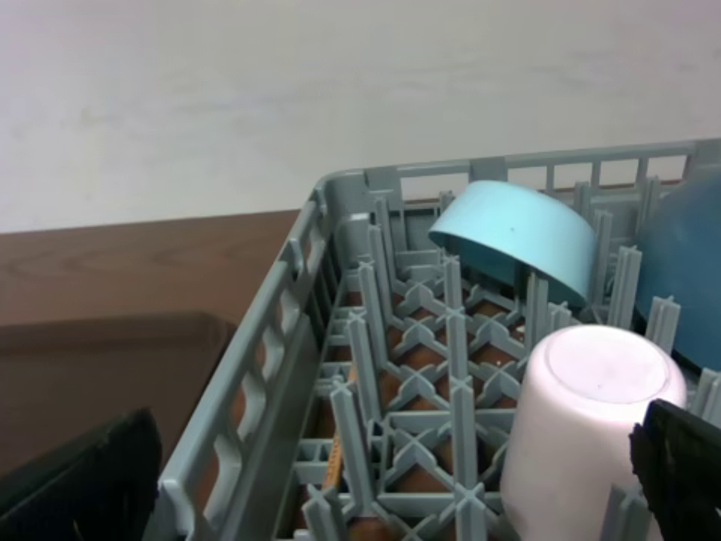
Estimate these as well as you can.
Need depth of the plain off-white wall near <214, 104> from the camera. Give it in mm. 592 mm.
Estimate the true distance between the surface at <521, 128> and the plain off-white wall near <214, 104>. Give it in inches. 14.5 in.
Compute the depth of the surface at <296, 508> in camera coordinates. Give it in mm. 270 mm.
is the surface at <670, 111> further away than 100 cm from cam No.
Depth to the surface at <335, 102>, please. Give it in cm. 57.4 cm.
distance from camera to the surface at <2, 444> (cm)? 35.3 cm.
